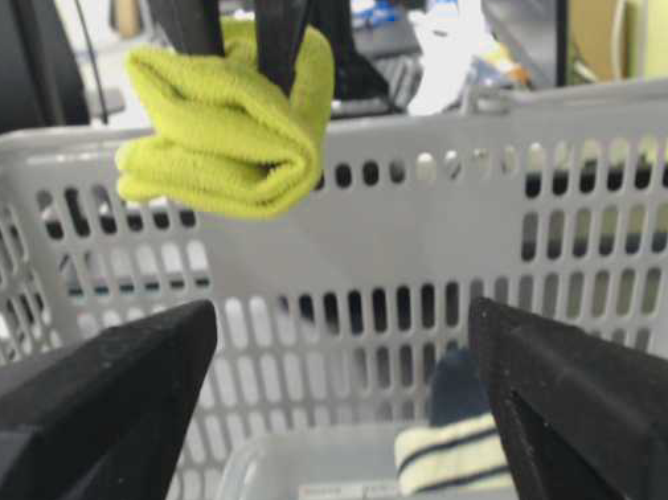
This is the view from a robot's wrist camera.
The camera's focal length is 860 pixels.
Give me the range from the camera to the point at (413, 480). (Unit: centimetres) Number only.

37.1

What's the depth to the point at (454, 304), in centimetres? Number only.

43.9

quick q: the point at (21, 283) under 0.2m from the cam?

Nope.

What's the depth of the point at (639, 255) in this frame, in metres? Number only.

0.428

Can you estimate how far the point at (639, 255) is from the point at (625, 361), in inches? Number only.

13.4

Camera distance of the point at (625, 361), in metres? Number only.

0.109

